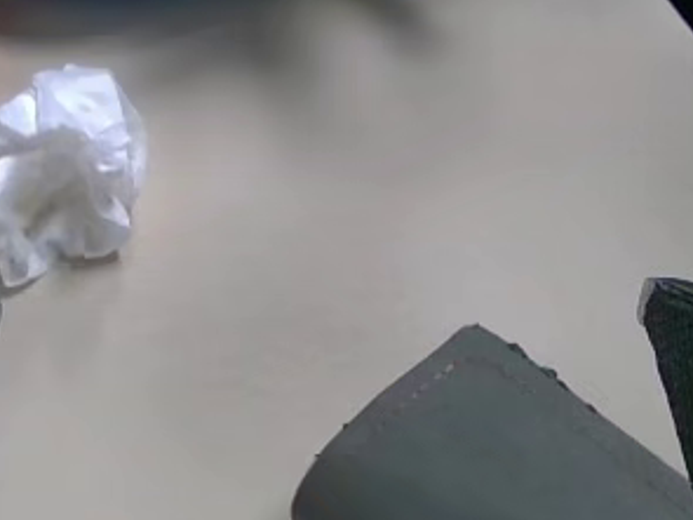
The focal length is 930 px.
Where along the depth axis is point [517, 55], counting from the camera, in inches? 11.5
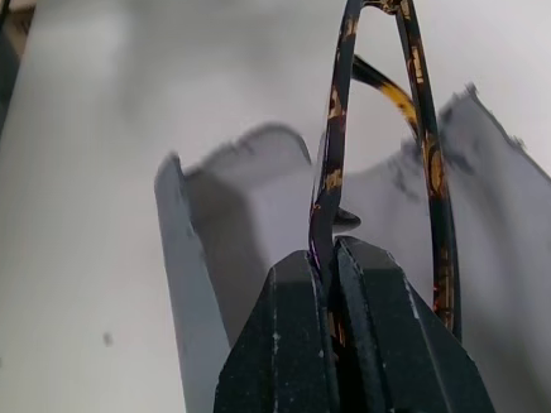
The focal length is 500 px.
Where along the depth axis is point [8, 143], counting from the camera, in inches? 9.9
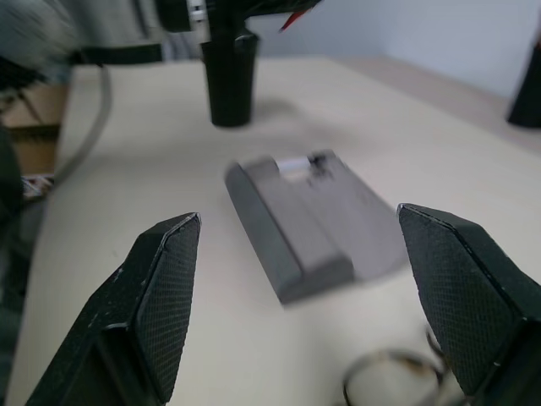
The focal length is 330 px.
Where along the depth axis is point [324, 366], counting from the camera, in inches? 7.8
